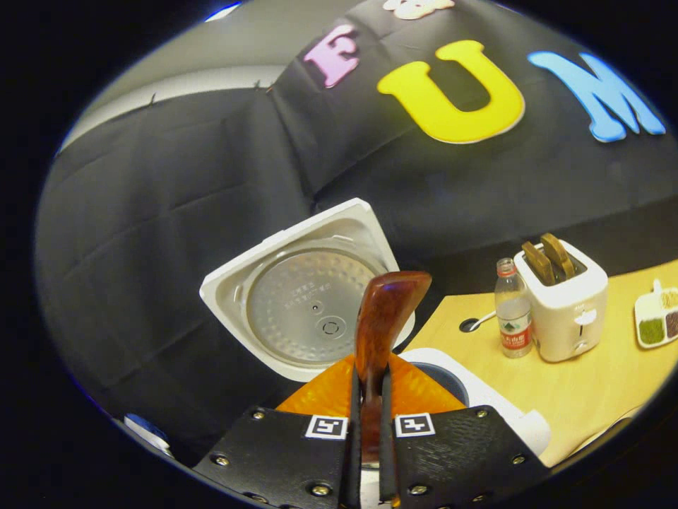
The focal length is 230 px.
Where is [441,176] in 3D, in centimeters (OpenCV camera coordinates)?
(24.5, -22.0, 48.3)

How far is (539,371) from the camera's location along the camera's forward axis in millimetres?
222

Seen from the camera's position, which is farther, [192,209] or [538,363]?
[192,209]

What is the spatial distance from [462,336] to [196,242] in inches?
34.29

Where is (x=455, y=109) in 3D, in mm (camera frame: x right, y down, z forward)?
(249, -382, 361)

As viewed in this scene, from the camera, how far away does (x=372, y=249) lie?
264 mm

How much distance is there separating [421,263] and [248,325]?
529 millimetres

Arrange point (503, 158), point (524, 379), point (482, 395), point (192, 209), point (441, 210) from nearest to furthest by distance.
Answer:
point (482, 395)
point (524, 379)
point (503, 158)
point (441, 210)
point (192, 209)

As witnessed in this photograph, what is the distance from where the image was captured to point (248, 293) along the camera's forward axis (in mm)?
250

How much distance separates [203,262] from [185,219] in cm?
19.0

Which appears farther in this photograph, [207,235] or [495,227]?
[207,235]

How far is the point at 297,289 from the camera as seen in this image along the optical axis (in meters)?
0.261

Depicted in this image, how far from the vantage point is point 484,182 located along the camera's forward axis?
0.417 meters

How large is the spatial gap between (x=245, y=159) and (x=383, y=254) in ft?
2.634

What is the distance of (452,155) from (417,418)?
1.827 feet

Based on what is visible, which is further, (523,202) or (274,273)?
(523,202)

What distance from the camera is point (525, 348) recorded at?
27.4 centimetres

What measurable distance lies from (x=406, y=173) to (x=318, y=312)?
468mm

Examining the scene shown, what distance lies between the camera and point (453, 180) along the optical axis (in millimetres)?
467

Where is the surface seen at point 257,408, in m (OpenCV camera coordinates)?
(-0.035, 0.066, 0.064)

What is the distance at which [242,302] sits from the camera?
0.818ft

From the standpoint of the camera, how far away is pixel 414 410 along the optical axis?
0.068 m

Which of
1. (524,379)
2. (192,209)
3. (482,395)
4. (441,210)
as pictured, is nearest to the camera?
(482,395)
